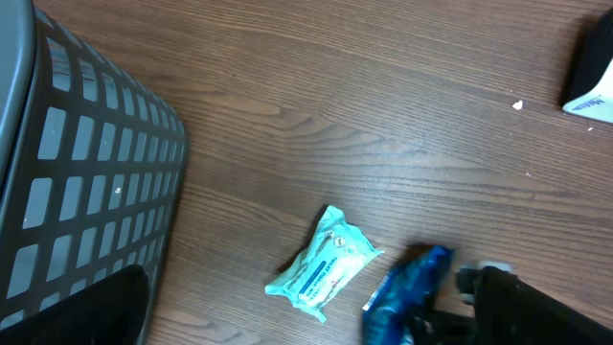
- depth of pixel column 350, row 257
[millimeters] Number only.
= 355
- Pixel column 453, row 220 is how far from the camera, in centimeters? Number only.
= 38.5
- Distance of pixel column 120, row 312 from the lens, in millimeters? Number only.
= 79
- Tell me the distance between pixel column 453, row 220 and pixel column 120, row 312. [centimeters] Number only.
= 38.3
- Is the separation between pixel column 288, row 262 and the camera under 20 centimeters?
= No.
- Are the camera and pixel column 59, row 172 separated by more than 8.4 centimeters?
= Yes.
